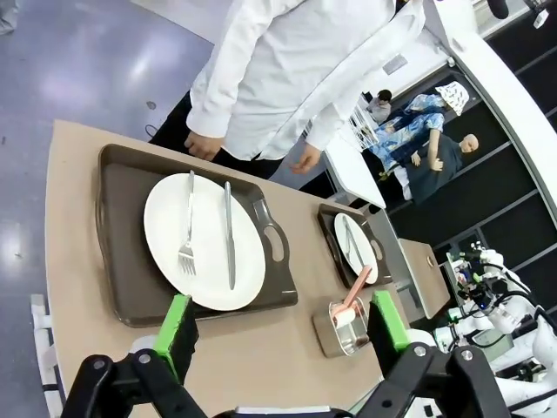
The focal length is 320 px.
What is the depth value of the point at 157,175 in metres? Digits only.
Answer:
0.53
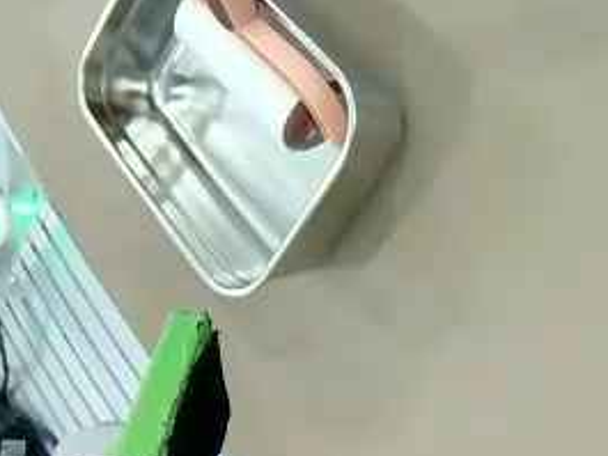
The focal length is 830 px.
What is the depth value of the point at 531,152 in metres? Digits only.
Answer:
0.36
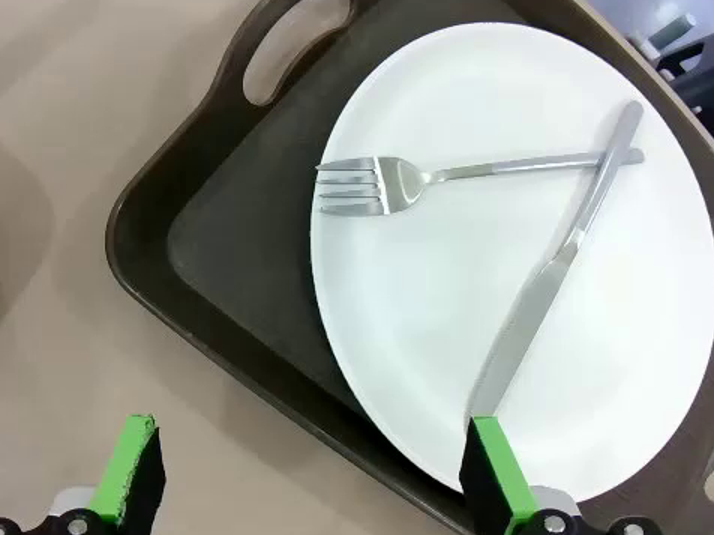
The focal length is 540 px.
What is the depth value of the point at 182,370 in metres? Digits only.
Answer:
0.23
